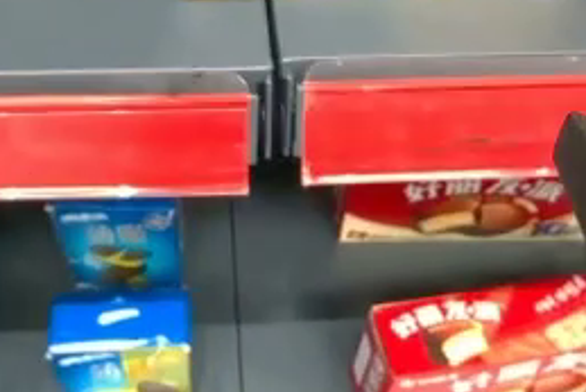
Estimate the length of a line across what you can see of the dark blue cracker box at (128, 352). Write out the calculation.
Real span: about 9.4 cm
Opposite edges: (48, 355), (188, 351)
Span in the image = sqrt((188 - 48)^2 + (355 - 351)^2) = 140 px
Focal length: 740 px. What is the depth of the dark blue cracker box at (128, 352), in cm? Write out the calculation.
Distance = focal length * real span / span in the image = 740 * 9.4 / 140 = 49.7 cm
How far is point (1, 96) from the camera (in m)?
0.262
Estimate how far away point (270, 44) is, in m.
0.277
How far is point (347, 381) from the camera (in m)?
0.606
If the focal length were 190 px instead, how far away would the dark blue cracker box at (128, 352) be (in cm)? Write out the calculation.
Distance = focal length * real span / span in the image = 190 * 9.4 / 140 = 12.8 cm
